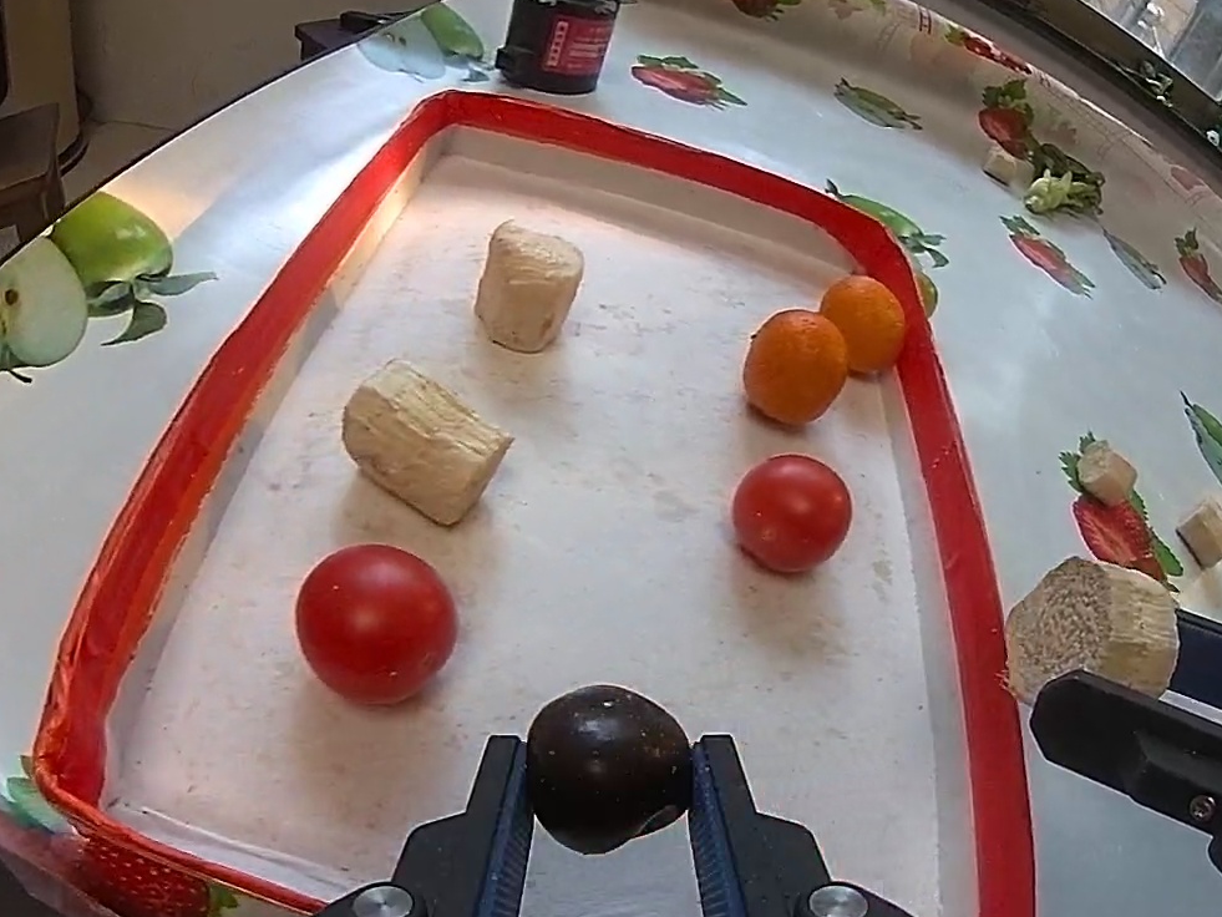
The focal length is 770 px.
open gripper how much for the red tomato at (379,623)?
Answer: 3.1 centimeters
i need the depth for the dark plum-like fruit at (607,753)
Answer: 11.1 centimeters
Can you tell me which is farther away, the red tomato at (379,623) or the green fruit at (108,241)?
Answer: the green fruit
